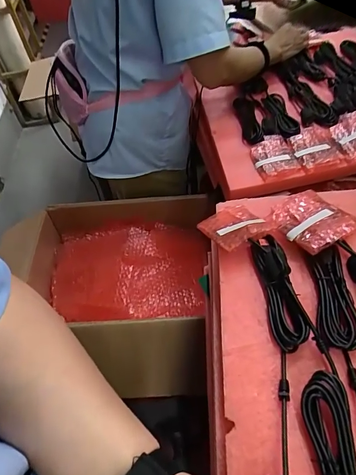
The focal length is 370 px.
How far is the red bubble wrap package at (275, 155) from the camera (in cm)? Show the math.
Edge pixels: (267, 136), (290, 174)
True span ≈ 8.1 cm
Span in pixels = √((290 − 267)² + (174 − 136)²) = 44 px
Distance from the camera = focal length × true span ÷ span in pixels = 370 × 8.1 ÷ 44 = 68.1 cm
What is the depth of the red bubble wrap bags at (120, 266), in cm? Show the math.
Edge pixels: (53, 273), (203, 269)
True span ≈ 35.0 cm
Span in pixels = √((203 − 53)² + (273 − 269)²) = 150 px
Distance from the camera = focal length × true span ÷ span in pixels = 370 × 35.0 ÷ 150 = 86.3 cm
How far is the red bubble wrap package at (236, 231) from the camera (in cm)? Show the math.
Edge pixels: (212, 240), (271, 215)
True span ≈ 8.3 cm
Span in pixels = √((271 − 212)² + (240 − 215)²) = 64 px
Distance from the camera = focal length × true span ÷ span in pixels = 370 × 8.3 ÷ 64 = 48.0 cm
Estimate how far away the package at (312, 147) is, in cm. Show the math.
Edge pixels: (303, 129), (325, 163)
True span ≈ 7.5 cm
Span in pixels = √((325 − 303)² + (163 − 129)²) = 40 px
Distance from the camera = focal length × true span ÷ span in pixels = 370 × 7.5 ÷ 40 = 69.4 cm
